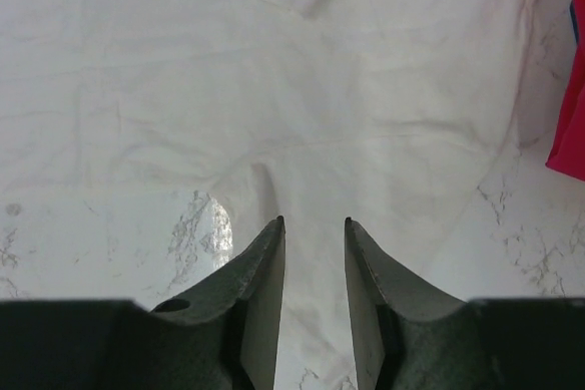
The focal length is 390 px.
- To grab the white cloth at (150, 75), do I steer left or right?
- left
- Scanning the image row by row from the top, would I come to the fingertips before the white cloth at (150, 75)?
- no
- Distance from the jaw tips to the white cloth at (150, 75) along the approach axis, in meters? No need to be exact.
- 0.17 meters
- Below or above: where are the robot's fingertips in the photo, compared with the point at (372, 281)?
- above
